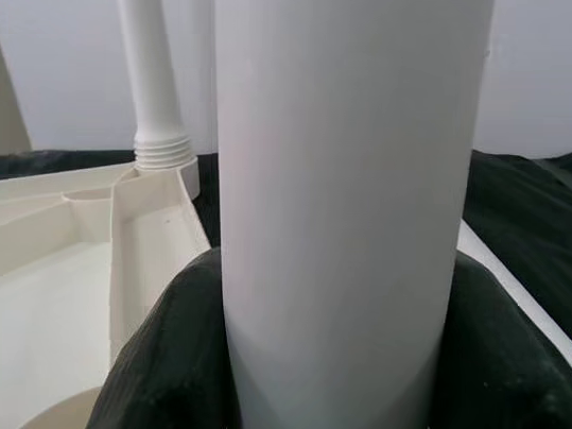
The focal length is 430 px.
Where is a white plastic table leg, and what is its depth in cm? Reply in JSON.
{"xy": [349, 66], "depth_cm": 5.2}
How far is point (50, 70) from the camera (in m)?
0.467
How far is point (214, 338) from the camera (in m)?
0.063
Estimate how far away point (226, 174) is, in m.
0.063
